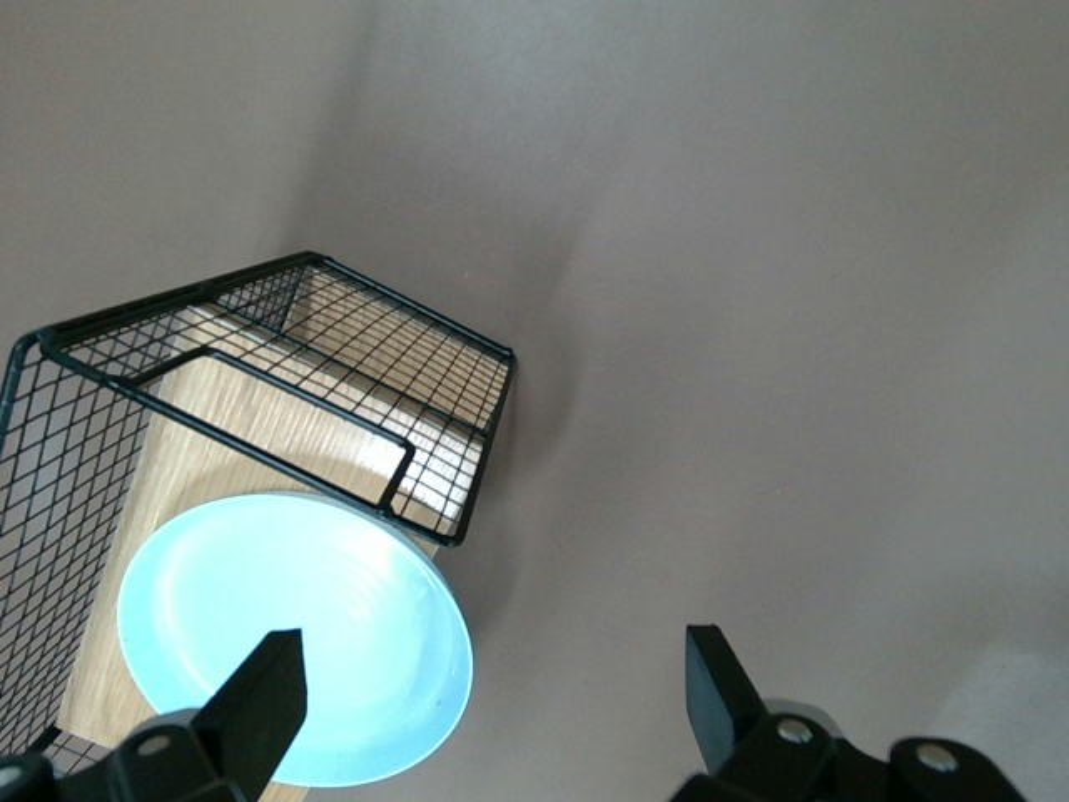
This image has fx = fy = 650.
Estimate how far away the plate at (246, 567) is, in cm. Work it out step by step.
True size ~ 18.3 cm
Edge pixels: (145, 543), (455, 725)
Apparent size = sqrt((455 - 145)**2 + (725 - 543)**2) = 359 px
Depth = focal length * true size / apparent size = 650 * 18.3 / 359 = 33.1 cm
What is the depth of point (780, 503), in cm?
48.7
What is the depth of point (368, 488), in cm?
31.1
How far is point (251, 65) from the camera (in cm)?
39.8
